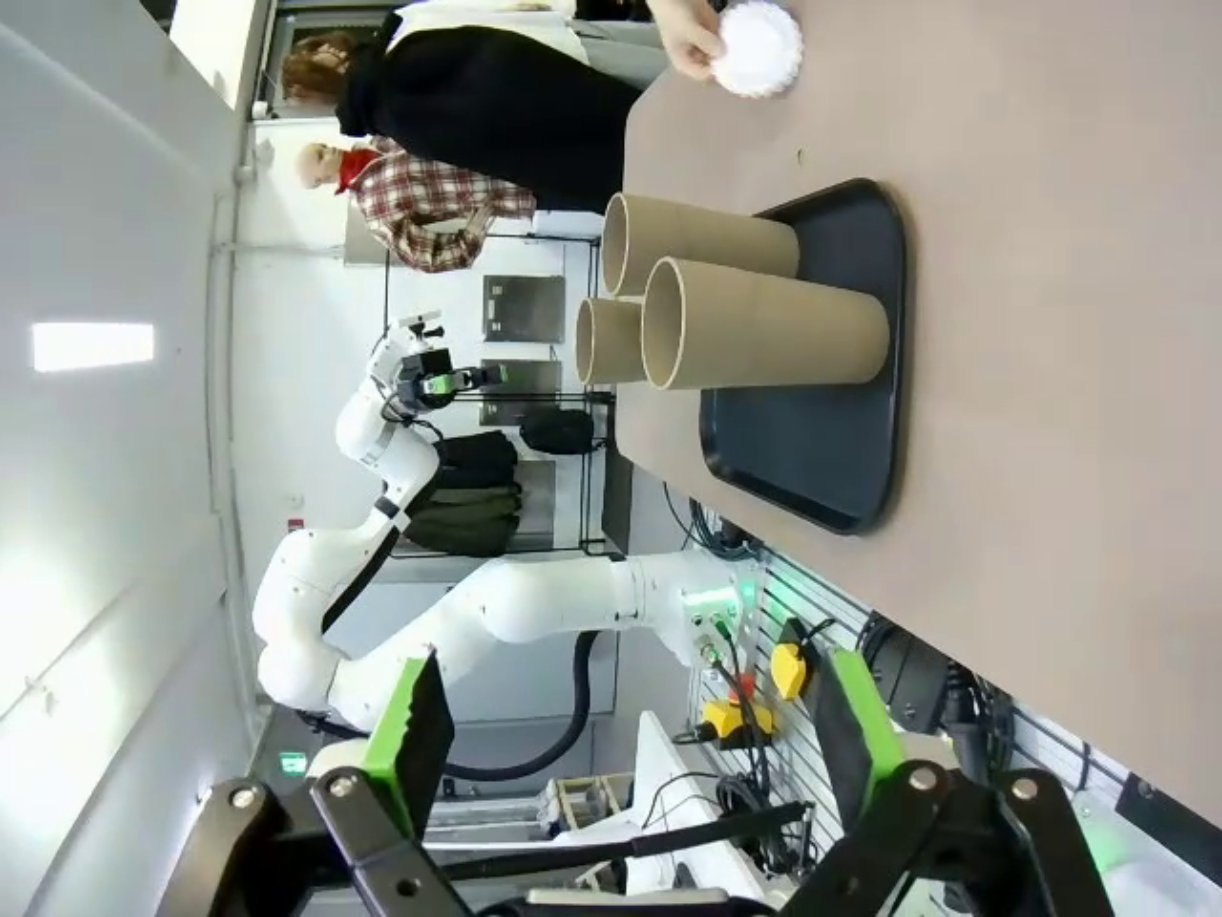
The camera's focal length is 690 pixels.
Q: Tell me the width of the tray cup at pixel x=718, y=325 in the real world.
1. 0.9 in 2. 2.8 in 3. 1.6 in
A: 2
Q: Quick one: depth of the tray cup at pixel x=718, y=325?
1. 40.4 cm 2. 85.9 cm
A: 1
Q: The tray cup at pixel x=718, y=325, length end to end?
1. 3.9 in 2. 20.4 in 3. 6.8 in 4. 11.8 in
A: 3
